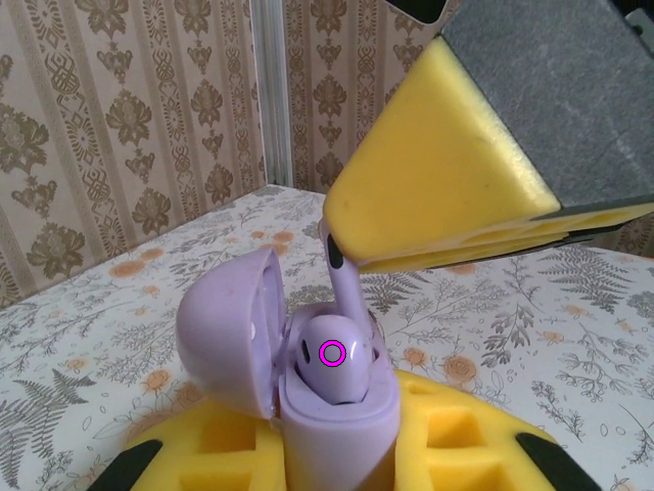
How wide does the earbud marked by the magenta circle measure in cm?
Approximately 1.3 cm.
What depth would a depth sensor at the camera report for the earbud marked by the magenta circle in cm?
Maybe 6.2 cm.
